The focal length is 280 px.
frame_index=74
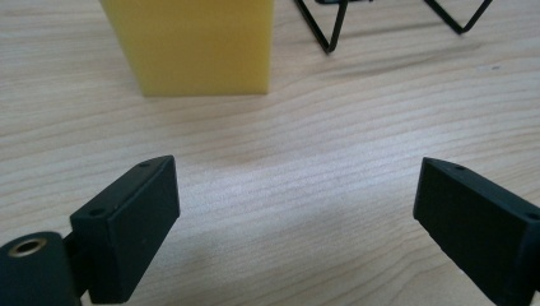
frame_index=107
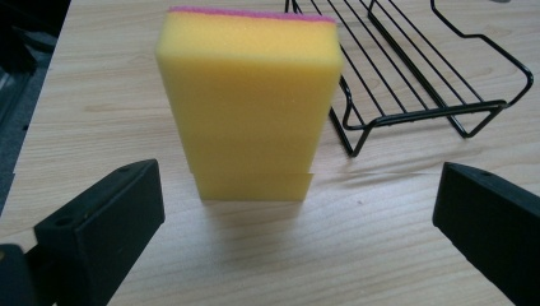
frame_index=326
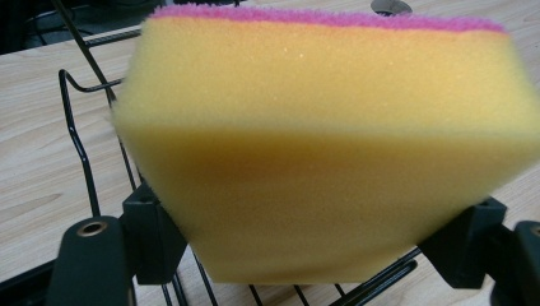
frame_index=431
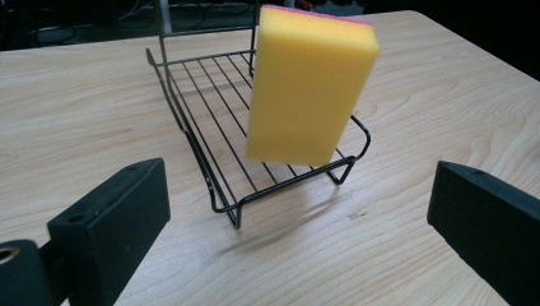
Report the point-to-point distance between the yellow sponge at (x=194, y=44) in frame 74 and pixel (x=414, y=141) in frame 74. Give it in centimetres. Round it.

Around 12 cm.

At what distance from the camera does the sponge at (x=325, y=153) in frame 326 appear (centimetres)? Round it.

Around 4 cm.

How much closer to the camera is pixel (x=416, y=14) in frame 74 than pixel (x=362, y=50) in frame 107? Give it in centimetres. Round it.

8 cm.

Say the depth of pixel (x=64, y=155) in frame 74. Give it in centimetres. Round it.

Around 13 cm.

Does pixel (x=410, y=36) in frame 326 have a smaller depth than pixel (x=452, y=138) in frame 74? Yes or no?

Yes.

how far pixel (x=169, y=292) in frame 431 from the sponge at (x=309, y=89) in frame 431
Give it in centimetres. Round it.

Around 16 cm.

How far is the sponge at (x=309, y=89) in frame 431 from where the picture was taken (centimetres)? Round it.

Around 17 cm.

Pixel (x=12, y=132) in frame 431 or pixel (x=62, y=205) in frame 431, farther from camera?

Pixel (x=12, y=132) in frame 431.

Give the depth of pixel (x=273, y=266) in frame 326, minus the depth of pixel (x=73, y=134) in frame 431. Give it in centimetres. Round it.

-17 cm.

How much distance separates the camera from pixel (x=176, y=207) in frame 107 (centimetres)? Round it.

Around 18 cm.

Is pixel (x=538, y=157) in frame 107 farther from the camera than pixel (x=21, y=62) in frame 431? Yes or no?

No.

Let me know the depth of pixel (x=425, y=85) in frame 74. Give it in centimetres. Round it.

Around 17 cm.

